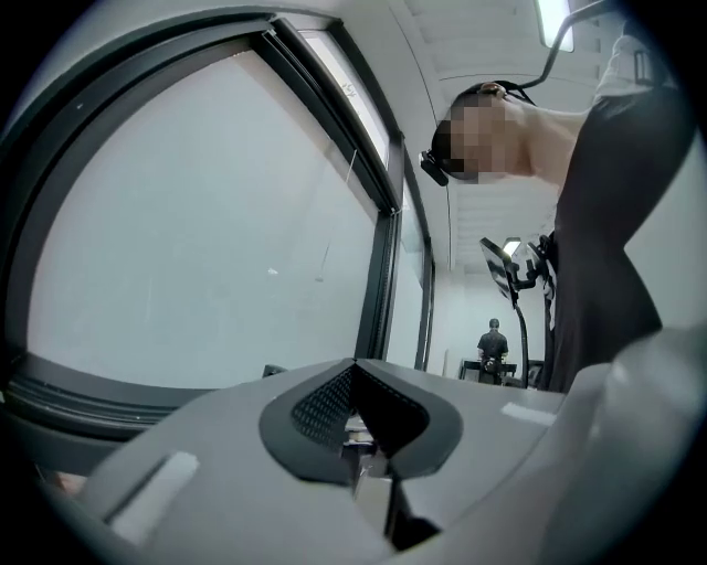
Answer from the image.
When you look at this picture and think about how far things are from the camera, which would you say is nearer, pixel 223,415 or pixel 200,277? Pixel 223,415 is the nearer one.
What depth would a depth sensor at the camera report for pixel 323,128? Roughly 17 inches from the viewpoint.
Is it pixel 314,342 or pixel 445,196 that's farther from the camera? Pixel 445,196, I'd say.
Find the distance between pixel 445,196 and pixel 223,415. It's about 91 inches.
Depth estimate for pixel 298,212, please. It's 16 inches away.
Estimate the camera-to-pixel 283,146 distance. The depth is 13 inches.
